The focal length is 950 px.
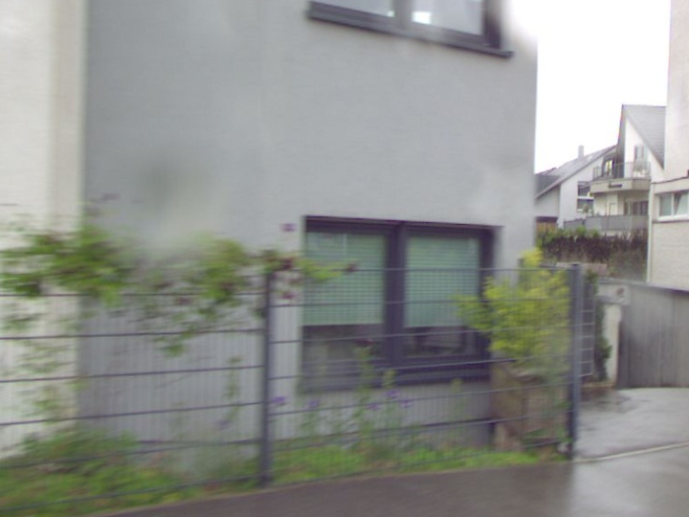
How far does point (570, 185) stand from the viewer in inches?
2796

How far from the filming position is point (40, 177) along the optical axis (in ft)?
21.9

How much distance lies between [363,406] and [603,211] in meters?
49.2

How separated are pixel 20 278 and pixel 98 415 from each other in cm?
299

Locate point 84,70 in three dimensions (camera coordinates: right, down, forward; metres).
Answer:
(-1.95, -1.37, 7.36)

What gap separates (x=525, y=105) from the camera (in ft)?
29.0

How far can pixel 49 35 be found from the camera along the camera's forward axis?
21.9 feet

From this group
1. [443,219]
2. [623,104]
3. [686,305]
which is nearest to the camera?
[443,219]

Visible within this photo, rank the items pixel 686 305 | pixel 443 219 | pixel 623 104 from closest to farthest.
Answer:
pixel 443 219
pixel 686 305
pixel 623 104

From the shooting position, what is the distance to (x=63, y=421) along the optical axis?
23.0ft

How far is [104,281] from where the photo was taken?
475cm

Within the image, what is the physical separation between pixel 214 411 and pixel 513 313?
242 centimetres

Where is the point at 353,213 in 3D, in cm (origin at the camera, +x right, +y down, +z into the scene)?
(9, -36, 800)

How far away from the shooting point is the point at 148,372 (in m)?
7.45

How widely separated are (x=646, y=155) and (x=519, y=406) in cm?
4700

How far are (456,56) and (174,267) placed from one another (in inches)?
173

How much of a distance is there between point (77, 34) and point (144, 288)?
9.89 feet

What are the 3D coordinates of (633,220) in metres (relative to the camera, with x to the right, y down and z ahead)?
(15.94, -2.01, 51.18)

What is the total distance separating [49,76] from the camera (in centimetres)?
665

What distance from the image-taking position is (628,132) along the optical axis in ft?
176

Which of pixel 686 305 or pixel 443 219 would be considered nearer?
pixel 443 219

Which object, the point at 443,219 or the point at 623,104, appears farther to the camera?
the point at 623,104
